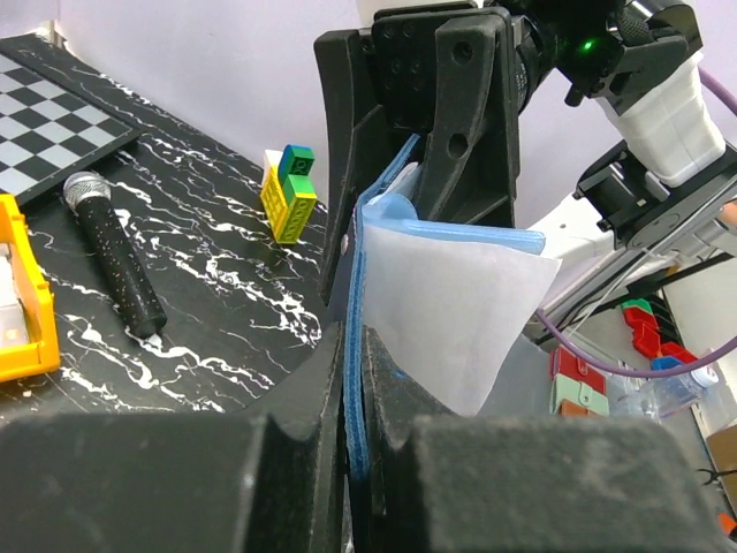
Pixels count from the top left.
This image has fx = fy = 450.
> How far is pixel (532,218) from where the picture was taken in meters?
0.725 m
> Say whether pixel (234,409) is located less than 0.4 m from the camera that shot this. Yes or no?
No
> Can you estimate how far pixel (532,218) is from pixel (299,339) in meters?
0.420 m
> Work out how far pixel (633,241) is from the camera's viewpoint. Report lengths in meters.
0.472 m
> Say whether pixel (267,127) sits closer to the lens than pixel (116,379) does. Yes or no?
No
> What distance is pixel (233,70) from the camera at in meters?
0.733 m
